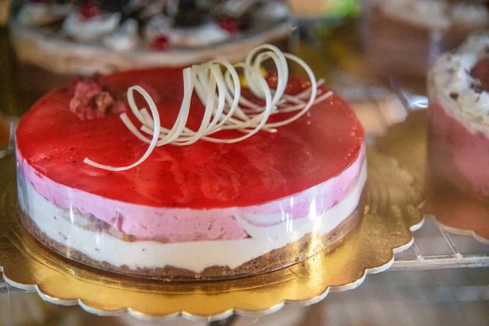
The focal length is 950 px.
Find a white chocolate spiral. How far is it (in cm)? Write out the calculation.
Pixel: (223, 103)
Endpoints: (84, 160), (314, 77)
Apparent span = sqrt((314 - 84)^2 + (160 - 77)^2) = 245 px
Actual span ≈ 17.3 cm
Depth = focal length * actual span / apparent span = 950 * 17.3 / 245 = 67.1 cm
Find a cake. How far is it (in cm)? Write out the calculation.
Pixel: (192, 173)
Endpoints: (19, 175), (363, 165)
Apparent span = sqrt((363 - 19)^2 + (175 - 165)^2) = 344 px
Actual span ≈ 23.1 cm
Depth = focal length * actual span / apparent span = 950 * 23.1 / 344 = 63.8 cm
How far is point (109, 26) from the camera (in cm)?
89.0
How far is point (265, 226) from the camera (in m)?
0.614
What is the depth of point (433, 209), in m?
0.698
